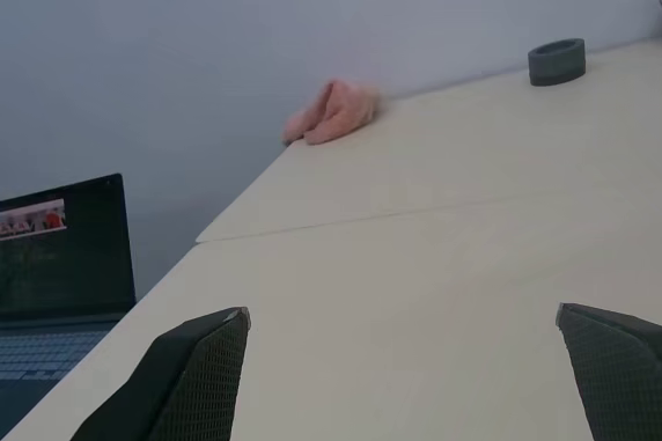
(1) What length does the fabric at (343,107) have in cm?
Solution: 15.7cm
